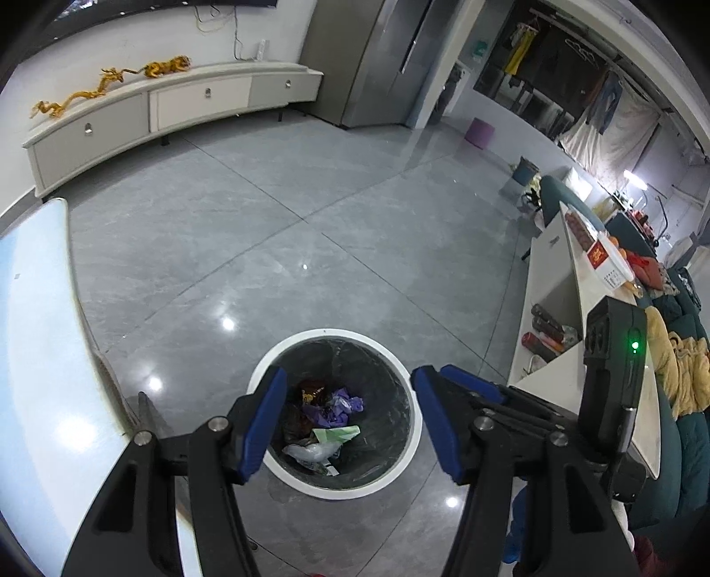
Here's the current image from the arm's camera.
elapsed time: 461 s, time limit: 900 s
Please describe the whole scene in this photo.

This is a wide-angle view of a living room with a shiny grey tiled floor, with a black and blue gripper in the foreground over a round bin lined with a dark bag. A low pale cabinet runs along the back wall beside a grey metallic fridge. On the right are a table with items on it, a dark green sofa and a space with hanging laundry.

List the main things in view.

Gripper, bin with rubbish, low cabinet, fridge, tables, sofa, hanging laundry

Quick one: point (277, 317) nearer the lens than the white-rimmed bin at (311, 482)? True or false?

False.

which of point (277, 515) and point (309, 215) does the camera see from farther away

point (309, 215)

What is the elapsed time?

461 s

